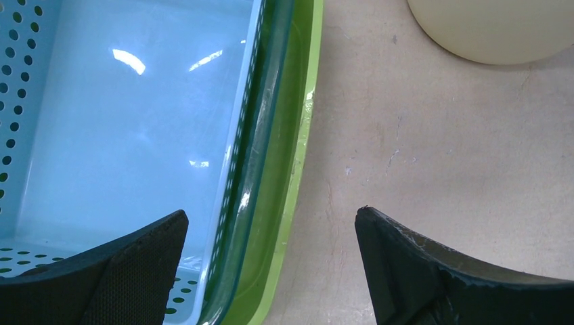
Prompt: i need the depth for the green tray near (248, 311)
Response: Estimated at 21.3 cm.

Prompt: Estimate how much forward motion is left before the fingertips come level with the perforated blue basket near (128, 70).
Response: 17.2 cm.

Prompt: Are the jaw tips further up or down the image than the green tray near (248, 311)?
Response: The jaw tips are further up in the image.

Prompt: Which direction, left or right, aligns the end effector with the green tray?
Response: Left.

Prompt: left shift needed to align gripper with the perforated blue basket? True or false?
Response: true

